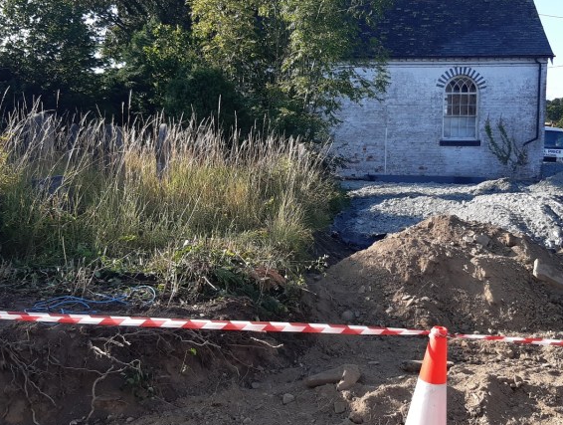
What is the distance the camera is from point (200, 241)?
6.25 meters

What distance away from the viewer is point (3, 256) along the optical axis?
6111 millimetres

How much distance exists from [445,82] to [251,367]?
19.5m

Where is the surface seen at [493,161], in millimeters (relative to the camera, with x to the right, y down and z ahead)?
(6623, -1583, 23252)

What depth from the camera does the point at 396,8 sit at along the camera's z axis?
25.3 meters

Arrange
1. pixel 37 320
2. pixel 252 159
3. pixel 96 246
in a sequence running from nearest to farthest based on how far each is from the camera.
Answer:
pixel 37 320, pixel 96 246, pixel 252 159

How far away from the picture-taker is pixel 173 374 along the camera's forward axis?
4.87m

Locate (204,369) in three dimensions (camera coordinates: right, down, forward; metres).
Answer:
(-0.51, 1.04, 5.02)

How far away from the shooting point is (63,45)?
17.2 meters

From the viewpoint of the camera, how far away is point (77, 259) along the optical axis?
241 inches

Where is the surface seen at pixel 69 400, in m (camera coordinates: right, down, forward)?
(-1.27, 1.12, 4.56)

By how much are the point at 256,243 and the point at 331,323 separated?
1083mm

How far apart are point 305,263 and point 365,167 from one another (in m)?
16.5

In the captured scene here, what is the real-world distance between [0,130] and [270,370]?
9.62m

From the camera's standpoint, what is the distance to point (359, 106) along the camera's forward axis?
21721 millimetres

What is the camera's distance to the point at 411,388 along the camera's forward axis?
4.71 meters

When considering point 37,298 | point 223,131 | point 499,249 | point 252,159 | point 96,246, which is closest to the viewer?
point 37,298

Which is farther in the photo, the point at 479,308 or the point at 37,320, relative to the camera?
the point at 479,308

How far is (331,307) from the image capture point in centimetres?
686

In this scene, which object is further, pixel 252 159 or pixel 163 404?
pixel 252 159

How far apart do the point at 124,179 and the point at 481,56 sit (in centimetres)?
1715

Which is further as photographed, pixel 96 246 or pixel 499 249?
pixel 499 249

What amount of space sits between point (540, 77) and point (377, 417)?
20234 millimetres
